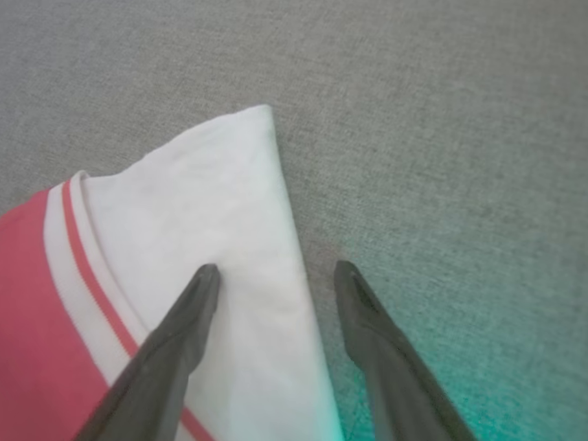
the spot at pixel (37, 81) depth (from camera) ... 15.8 cm.
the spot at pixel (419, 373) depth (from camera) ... 6.6 cm.
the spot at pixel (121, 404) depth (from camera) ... 5.7 cm.
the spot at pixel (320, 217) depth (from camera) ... 10.8 cm.
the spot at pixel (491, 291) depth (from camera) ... 9.3 cm.
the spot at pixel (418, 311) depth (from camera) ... 9.3 cm.
